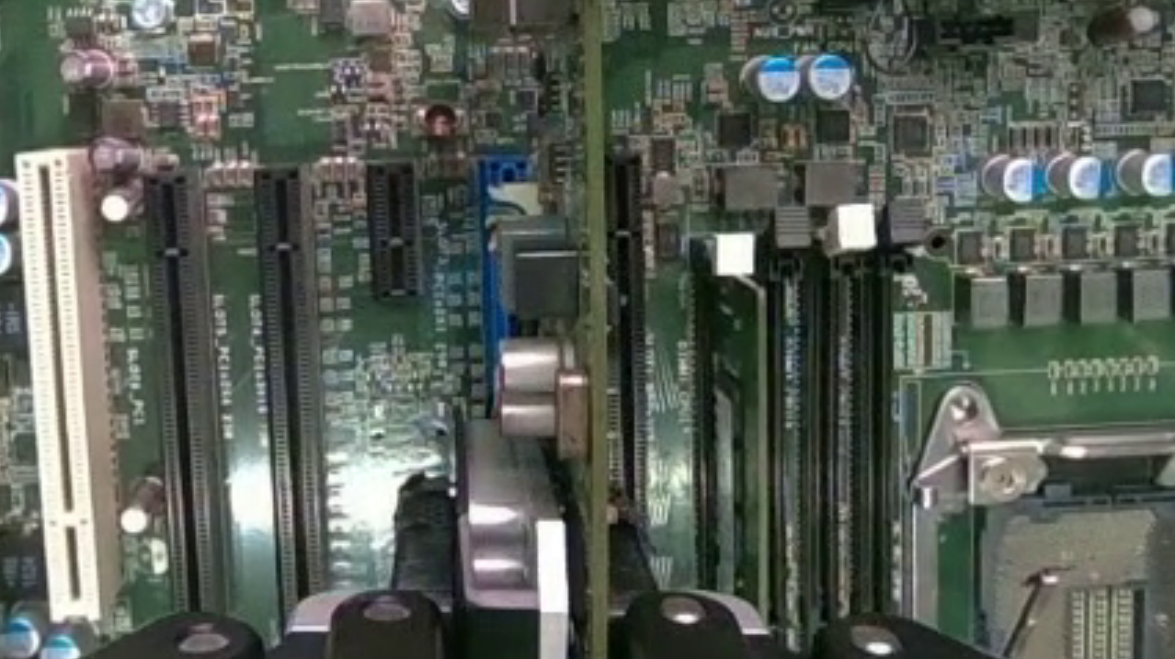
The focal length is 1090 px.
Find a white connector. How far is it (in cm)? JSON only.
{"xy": [62, 260], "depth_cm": 19.2}
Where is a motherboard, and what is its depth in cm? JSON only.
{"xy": [963, 260], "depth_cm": 20.7}
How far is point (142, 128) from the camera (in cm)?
20.2
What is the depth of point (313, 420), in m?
0.207
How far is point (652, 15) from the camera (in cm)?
20.3
